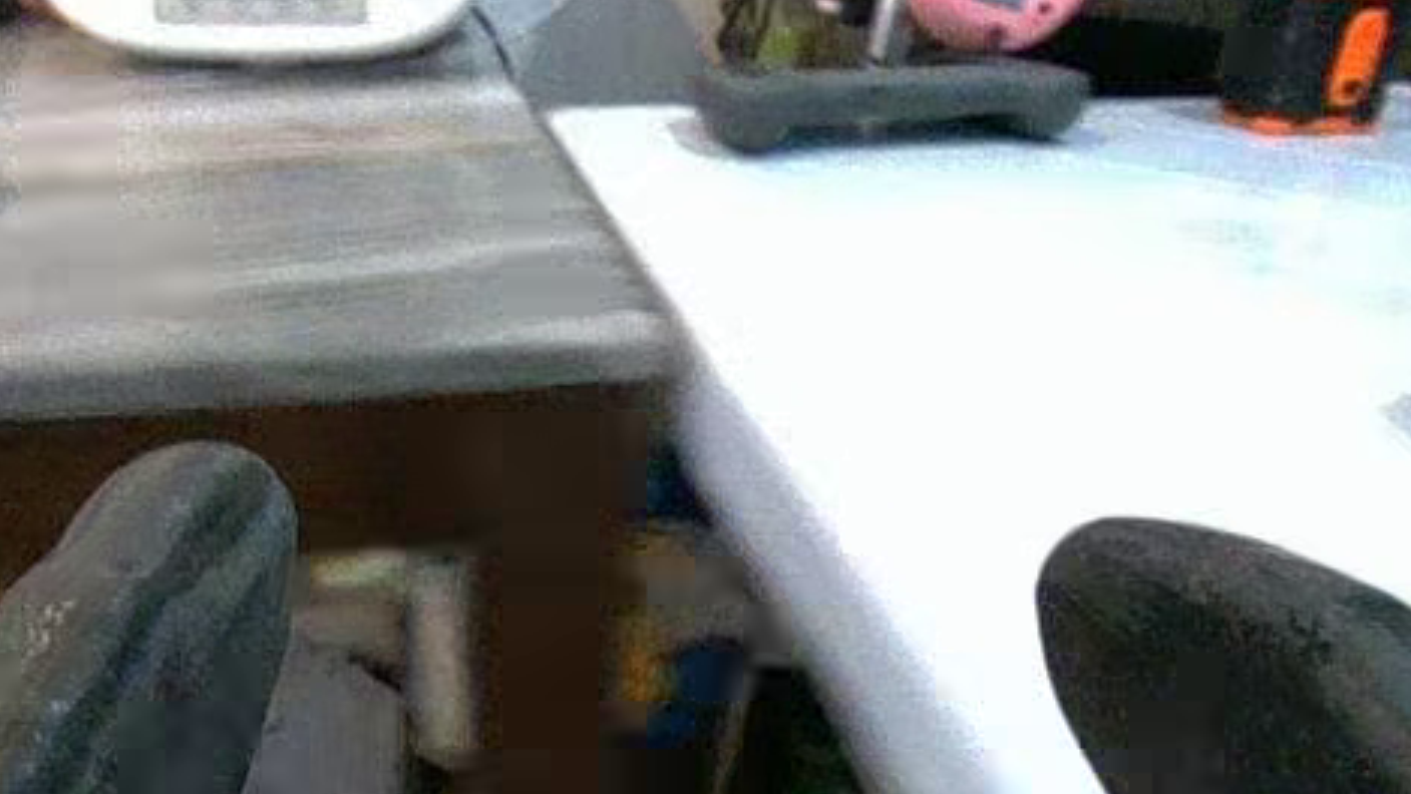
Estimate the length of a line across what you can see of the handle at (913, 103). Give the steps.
Actual size ≈ 21.4 cm
Edges: (699, 110), (1087, 98)
Apparent size = √((1087 - 699)² + (110 - 98)²) = 388 px
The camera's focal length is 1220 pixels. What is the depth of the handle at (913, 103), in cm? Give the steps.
Distance = focal length × actual size / apparent size = 1220 × 21.4 / 388 = 67.3 cm
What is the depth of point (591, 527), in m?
0.454
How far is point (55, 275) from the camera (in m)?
0.435
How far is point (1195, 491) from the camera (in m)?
0.320
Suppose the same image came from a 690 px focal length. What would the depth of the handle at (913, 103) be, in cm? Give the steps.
Distance = focal length × actual size / apparent size = 690 × 21.4 / 388 = 38.1 cm
